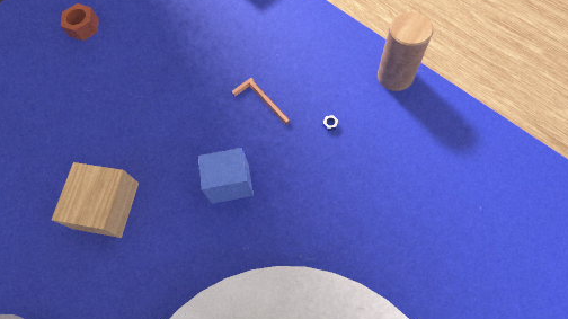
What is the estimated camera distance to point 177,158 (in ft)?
0.975

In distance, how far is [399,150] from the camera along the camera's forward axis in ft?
0.950

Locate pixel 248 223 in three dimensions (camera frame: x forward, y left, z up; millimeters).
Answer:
(275, 24, -44)

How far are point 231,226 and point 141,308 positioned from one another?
0.255 feet

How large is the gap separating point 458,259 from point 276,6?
240 mm

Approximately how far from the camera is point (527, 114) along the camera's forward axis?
48.41 inches

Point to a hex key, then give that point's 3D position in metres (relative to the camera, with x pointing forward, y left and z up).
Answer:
[263, 98], at (0.308, 0.016, 0.046)

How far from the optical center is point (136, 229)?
278 millimetres

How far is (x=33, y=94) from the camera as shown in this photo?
32.7 centimetres

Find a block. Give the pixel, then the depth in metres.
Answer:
(224, 175), 0.256 metres

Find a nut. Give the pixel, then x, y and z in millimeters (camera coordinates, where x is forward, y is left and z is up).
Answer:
[333, 120], at (299, -35, 29)

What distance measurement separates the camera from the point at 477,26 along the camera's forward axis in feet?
4.464

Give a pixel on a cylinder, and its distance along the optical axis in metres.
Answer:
(404, 50), 0.264 metres

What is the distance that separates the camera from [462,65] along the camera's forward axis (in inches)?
51.44

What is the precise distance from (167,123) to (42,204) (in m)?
0.108

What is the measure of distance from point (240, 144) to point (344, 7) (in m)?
1.261

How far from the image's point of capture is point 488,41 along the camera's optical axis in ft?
4.384

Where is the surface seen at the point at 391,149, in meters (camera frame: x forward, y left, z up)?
(0.290, -0.075, 0.007)
